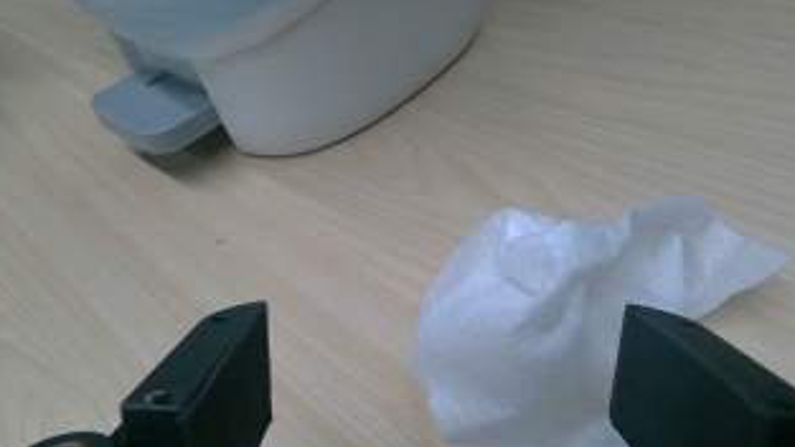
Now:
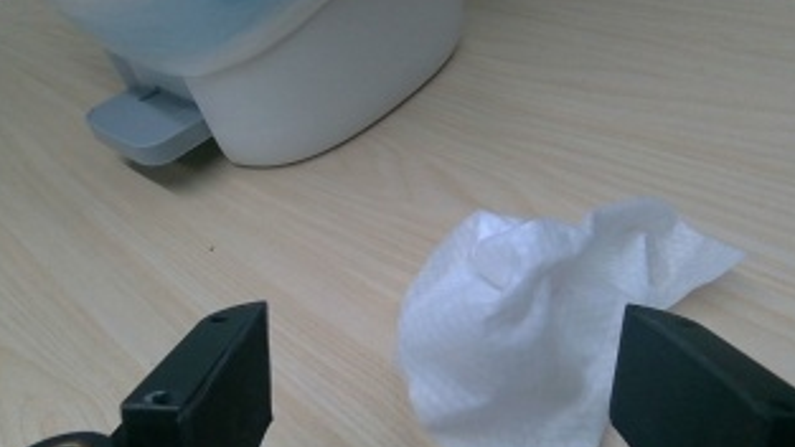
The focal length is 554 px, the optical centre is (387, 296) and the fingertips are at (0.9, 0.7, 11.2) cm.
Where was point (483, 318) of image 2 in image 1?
[513, 325]
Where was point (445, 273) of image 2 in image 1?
[469, 273]
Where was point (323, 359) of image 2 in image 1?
[337, 362]
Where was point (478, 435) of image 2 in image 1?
out of view
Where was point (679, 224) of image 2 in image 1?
[715, 224]
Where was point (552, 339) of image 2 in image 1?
[584, 347]
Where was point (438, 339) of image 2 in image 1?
[461, 345]
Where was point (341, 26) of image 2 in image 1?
[357, 9]
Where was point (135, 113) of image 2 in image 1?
[142, 98]
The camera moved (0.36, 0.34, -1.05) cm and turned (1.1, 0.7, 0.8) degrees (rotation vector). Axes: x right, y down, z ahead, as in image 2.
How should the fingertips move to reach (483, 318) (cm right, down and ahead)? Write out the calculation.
Match in image 1: (513, 325)
Lens distortion: small
With the camera's turn undone = (513, 325) rotated by (-1.1, -0.7, -0.8) degrees = (507, 334)
Parallax in x = 507 − 483 = 24 px
Pixels from centre = 507 − 387 = 120 px
Depth = (focal length × move right − pixels from centre × move ahead) / parallax = (554 × 0.36 − 120 × (-1.05)) / 24 = (199.44 − (-126)) / 24 = 325.44 / 24 = 13.6 cm
Right of the camera = (x − centre x) × depth / focal length = (483 − 387) × 13.6 / 554 = 2.4 cm
Down from the camera = (y − centre y) × depth / focal length = (318 − 296) × 13.6 / 554 = 0.5 cm
From the fingertips = (right, down, depth) − fingertips = (2.4, 0.5, 13.6) − (0.9, 0.7, 11.2) = (1.5, -0.2, 2.4) cm
Between the fingers? no
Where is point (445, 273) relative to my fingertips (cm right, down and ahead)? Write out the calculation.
Match in image 1: (469, 273)
Lens distortion: small
With the camera's turn undone = (469, 273) rotated by (-1.1, -0.7, -0.8) degrees = (462, 283)
Parallax in x = 462 − 445 = 17 px
Pixels from centre = 462 − 387 = 75 px
Depth = (focal length × move right − pixels from centre × move ahead) / parallax = (554 × 0.36 − 75 × (-1.05)) / 17 = (199.44 − (-78.75)) / 17 = 278.19 / 17 = 16.4 cm
Right of the camera = (x − centre x) × depth / focal length = (445 − 387) × 16.4 / 554 = 1.7 cm
Down from the camera = (y − centre y) × depth / focal length = (273 − 296) × 16.4 / 554 = -0.7 cm
From the fingertips = (right, down, depth) − fingertips = (1.7, -0.7, 16.4) − (0.9, 0.7, 11.2) = (0.8, -1.4, 5.2) cm
Between the fingers? no
